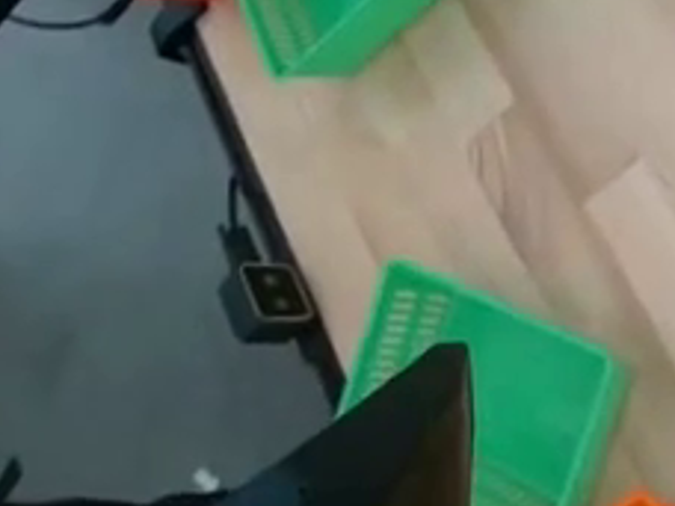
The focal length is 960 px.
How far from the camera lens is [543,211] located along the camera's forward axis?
543 mm

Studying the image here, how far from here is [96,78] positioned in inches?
89.03

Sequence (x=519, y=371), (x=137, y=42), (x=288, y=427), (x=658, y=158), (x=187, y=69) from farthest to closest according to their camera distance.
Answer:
(x=137, y=42) → (x=288, y=427) → (x=187, y=69) → (x=519, y=371) → (x=658, y=158)

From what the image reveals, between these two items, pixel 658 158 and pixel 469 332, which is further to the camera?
pixel 469 332

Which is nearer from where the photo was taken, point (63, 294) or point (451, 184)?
point (451, 184)

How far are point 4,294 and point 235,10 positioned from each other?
1.820 meters

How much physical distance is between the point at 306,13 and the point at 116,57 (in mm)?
1629

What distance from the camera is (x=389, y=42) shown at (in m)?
0.632

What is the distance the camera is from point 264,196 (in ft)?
2.289

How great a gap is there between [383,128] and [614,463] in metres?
0.260

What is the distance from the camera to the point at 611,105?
51.8 cm

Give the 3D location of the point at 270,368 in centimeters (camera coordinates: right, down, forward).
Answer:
(-10.9, 20.8, 181.5)

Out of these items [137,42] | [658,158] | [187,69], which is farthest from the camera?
[137,42]

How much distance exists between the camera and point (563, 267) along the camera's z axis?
531mm

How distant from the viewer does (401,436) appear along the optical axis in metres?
0.080

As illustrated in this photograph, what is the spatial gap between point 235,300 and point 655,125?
28.4 centimetres

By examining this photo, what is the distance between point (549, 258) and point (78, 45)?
1965 mm

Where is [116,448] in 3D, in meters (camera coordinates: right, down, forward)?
(-0.426, 0.392, 2.090)

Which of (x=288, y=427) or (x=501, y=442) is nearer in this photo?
(x=501, y=442)

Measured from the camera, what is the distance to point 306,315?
0.640 m

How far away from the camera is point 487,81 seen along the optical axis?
22.73 inches

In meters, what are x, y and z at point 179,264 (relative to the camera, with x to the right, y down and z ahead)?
(-0.298, 0.021, 2.012)

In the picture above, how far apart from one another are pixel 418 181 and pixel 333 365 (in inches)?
5.23
